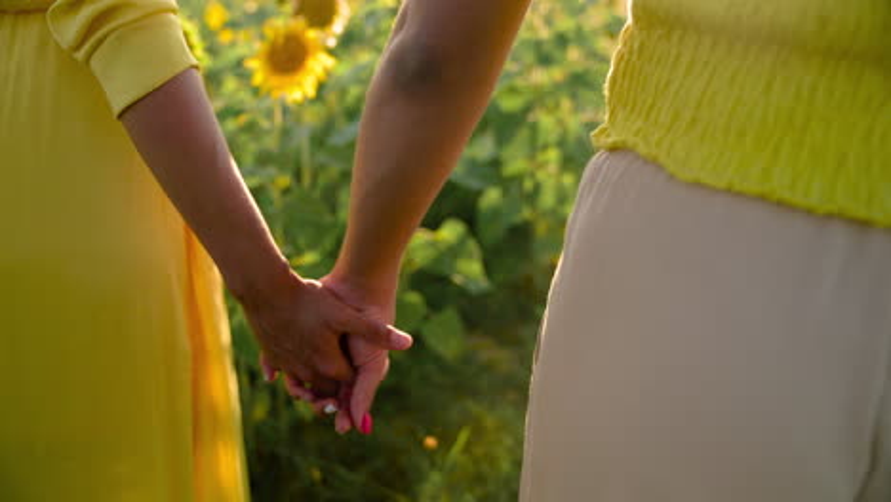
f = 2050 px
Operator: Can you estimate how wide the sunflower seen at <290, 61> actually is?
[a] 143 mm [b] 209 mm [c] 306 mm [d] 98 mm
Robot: a
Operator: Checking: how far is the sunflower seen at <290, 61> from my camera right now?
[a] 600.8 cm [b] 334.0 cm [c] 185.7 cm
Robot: b
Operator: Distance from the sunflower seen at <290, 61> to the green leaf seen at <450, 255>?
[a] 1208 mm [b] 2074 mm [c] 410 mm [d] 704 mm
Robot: c
